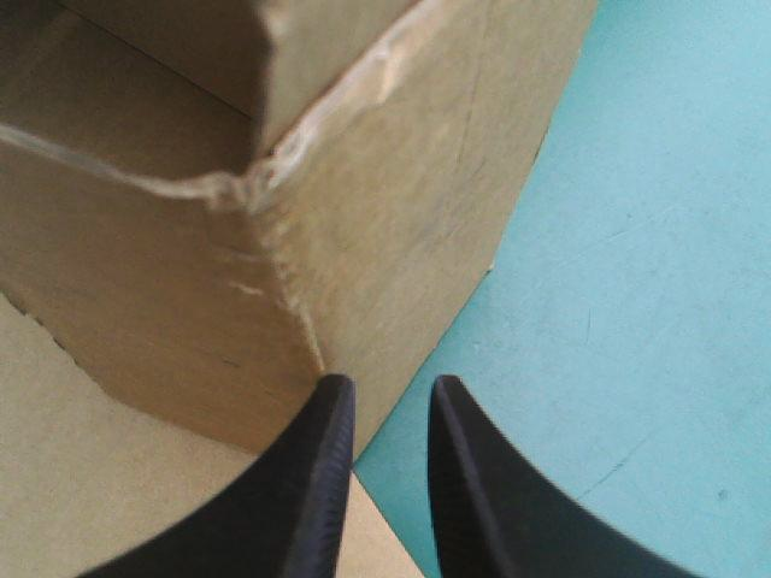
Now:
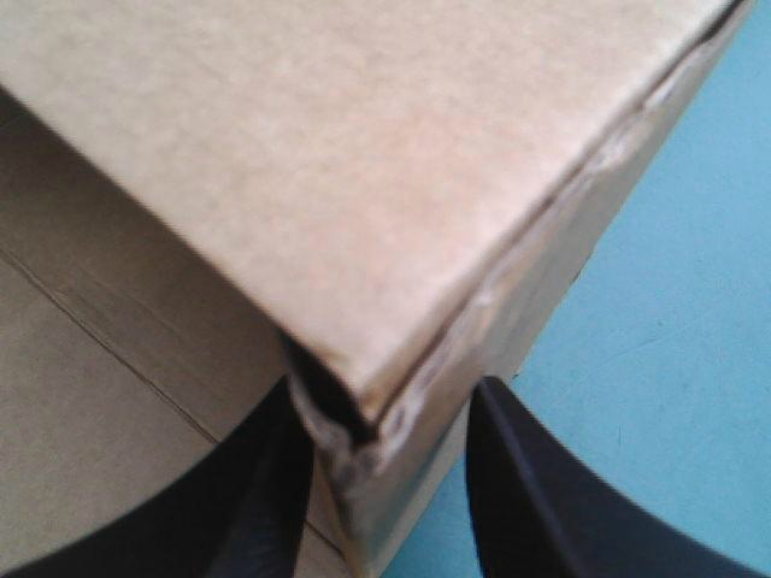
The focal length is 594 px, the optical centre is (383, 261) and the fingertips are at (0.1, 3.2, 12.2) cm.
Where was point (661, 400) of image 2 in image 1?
[630, 287]
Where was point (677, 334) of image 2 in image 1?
[647, 224]
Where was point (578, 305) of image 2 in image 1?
[549, 200]
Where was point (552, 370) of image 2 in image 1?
[523, 264]
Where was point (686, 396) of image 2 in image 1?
[654, 283]
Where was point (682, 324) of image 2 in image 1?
[652, 214]
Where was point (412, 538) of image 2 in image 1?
[393, 419]
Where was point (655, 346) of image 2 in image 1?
[626, 236]
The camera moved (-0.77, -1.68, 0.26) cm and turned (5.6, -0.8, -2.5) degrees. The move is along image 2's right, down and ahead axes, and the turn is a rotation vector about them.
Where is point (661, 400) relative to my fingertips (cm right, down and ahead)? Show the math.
In image 1: (630, 287)
Lens distortion: small
Corrected for the turn = (630, 287) rotated by (-5.6, 0.8, 2.5) degrees = (640, 357)
Shift in y = 357 - 400 = -43 px
Pixels from centre = 357 - 261 = 96 px
Depth = (focal length * move down - pixels from centre * move ahead) / shift = (594 * (-1.68) - 96 * 0.26) / (-43) = (-997.92 - 24.96) / (-43) = -1022.88 / (-43) = 23.8 cm
Right of the camera = (x - centre x) * depth / focal length = (661 - 383) * 23.8 / 594 = 11.1 cm
Down from the camera = (y - centre y) * depth / focal length = (400 - 261) * 23.8 / 594 = 5.6 cm
From the fingertips = (right, down, depth) - fingertips = (11.1, 5.6, 23.8) - (0.1, 3.2, 12.2) = (11.0, 2.4, 11.6) cm
If I closed now, would that point be between the fingertips? no
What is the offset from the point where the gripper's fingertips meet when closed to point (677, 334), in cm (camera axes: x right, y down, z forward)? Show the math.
In image 1: (647, 224)
Lens distortion: small
Corrected for the turn = (647, 224) rotated by (-5.6, 0.8, 2.5) degrees = (657, 294)
Shift in y = 294 - 334 = -40 px
Pixels from centre = 294 - 261 = 33 px
Depth = (focal length * move down - pixels from centre * move ahead) / shift = (594 * (-1.68) - 33 * 0.26) / (-40) = (-997.92 - 8.58) / (-40) = -1006.5 / (-40) = 25.2 cm
Right of the camera ~ 12.3 cm
Down from the camera ~ 3.1 cm
From the fingertips = (right, down, depth) - fingertips = (12.3, 3.1, 25.2) - (0.1, 3.2, 12.2) = (12.2, -0.1, 13.0) cm
If I closed now, would that point be between the fingertips? no
